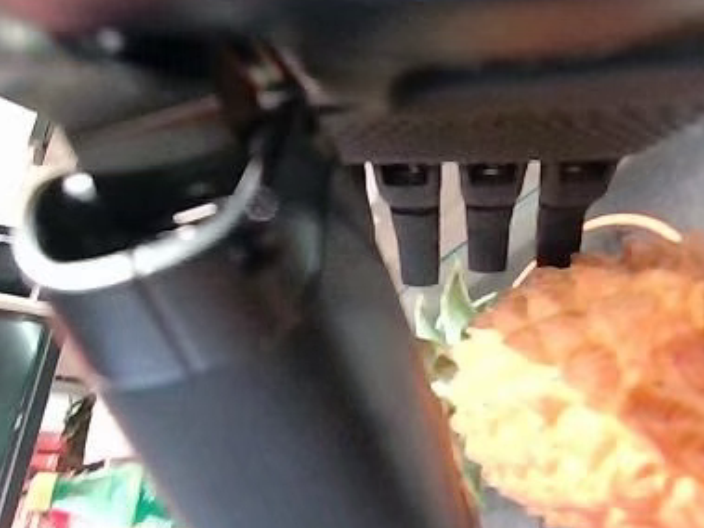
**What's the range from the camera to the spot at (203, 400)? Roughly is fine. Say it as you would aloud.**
Six centimetres

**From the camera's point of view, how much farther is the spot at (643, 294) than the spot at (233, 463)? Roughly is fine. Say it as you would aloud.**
Five centimetres

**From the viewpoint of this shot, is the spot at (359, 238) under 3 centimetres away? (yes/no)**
No

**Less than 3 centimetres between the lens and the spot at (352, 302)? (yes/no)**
No

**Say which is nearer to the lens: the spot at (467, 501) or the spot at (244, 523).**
The spot at (244, 523)

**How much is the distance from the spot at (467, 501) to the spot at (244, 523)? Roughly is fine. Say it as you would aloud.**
Four centimetres

